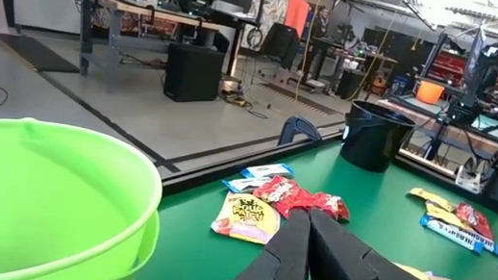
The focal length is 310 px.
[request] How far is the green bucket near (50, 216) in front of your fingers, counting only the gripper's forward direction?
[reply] About 11.3 cm along the axis.
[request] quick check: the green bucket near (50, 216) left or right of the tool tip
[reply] Hmm, left.
